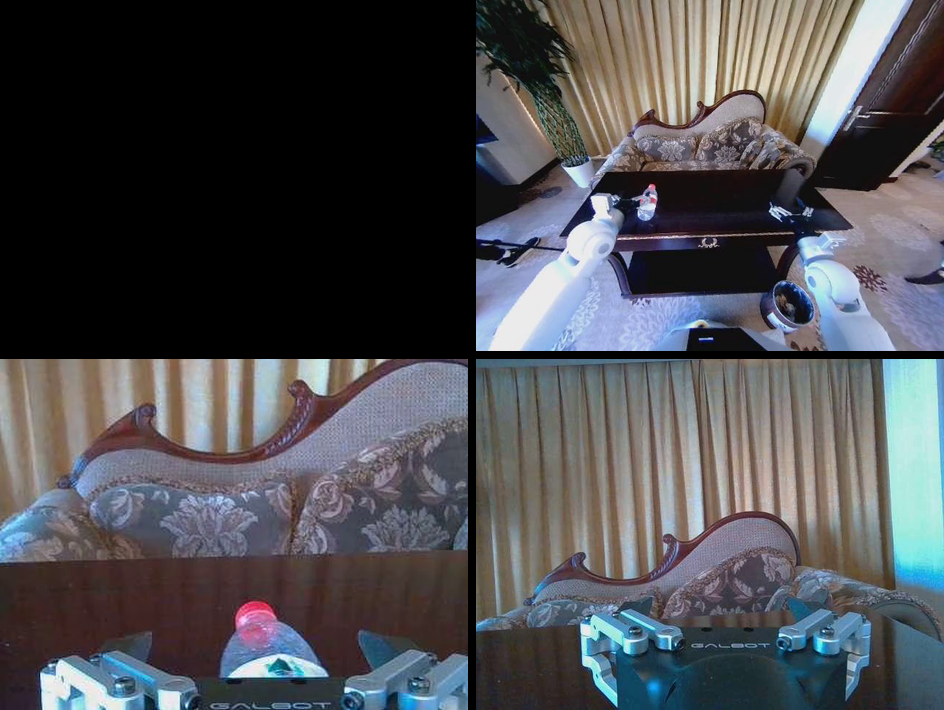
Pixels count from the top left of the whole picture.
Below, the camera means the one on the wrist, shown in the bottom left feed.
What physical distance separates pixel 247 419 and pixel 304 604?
183.7 cm

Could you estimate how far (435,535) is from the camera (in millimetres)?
1483

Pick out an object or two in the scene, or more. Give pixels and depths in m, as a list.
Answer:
- bottle (263, 643): 0.297 m

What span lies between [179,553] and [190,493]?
0.684 feet

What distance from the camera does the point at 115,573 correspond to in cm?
50.3

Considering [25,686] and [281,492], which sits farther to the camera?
[281,492]

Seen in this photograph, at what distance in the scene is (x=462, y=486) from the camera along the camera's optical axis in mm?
1471

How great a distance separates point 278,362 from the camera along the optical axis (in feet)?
6.801

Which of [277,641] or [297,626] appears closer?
[277,641]

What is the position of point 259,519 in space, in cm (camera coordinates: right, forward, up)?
(8.7, 148.6, 5.1)

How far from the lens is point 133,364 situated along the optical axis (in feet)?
6.625

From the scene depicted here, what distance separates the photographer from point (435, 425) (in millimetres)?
1466

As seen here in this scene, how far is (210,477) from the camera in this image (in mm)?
1604

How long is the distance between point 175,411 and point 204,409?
141 mm

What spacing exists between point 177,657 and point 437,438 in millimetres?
1377

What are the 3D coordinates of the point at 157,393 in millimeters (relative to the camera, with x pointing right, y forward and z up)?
(-363, 2077, 668)

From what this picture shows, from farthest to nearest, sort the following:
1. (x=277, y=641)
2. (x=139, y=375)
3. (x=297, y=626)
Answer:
1. (x=139, y=375)
2. (x=297, y=626)
3. (x=277, y=641)

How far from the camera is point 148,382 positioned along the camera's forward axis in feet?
6.750
